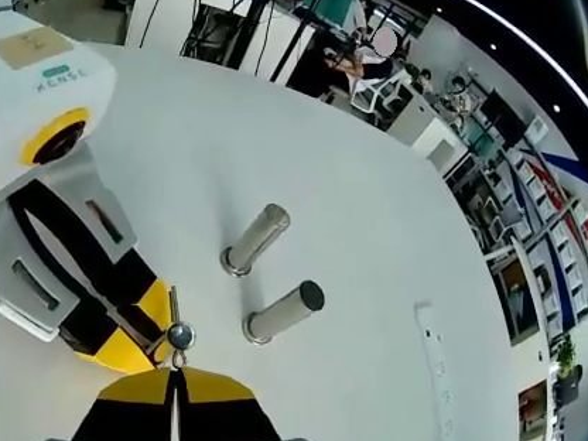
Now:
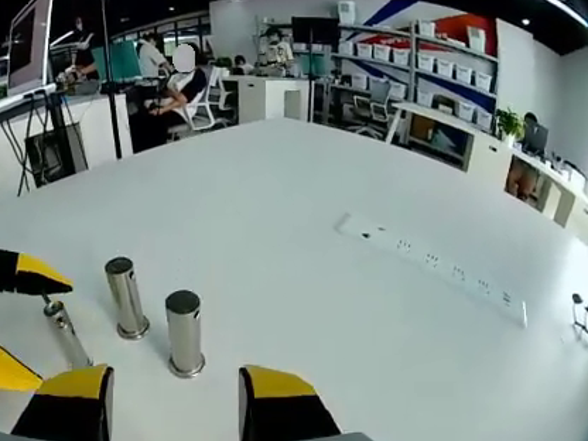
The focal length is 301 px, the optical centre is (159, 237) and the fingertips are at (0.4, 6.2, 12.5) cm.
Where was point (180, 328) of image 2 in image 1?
[288, 310]
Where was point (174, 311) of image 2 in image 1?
[301, 298]
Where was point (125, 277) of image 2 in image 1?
[275, 229]
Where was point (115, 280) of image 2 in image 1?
[266, 224]
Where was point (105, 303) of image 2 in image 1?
[226, 216]
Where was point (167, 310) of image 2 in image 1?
[296, 292]
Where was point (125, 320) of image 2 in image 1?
[238, 253]
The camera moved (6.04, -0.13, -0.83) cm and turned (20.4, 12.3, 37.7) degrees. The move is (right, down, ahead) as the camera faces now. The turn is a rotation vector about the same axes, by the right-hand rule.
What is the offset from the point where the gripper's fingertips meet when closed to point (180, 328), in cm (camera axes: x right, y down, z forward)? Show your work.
Match in image 1: (288, 310)
Lens distortion: too large to triangulate
Depth ≈ 16.5 cm
Right of the camera ≈ 1.2 cm
Down from the camera ≈ 5.2 cm
Offset = (right, down, depth) - fingertips = (1.2, 5.2, 16.5) - (0.4, 6.2, 12.5) = (0.8, -1.0, 4.0) cm
Would closing now pinch that exact spot? no
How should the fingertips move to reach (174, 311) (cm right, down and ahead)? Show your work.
Match in image 1: (301, 298)
Lens distortion: too large to triangulate
Depth ≈ 16.1 cm
Right of the camera = (x - centre x) * depth / focal length = (174 - 159) * 16.1 / 301 = 0.8 cm
Down from the camera = (y - centre y) * depth / focal length = (311 - 237) * 16.1 / 301 = 4.0 cm
Offset = (right, down, depth) - fingertips = (0.8, 4.0, 16.1) - (0.4, 6.2, 12.5) = (0.4, -2.2, 3.6) cm
Would closing now pinch that exact spot? no
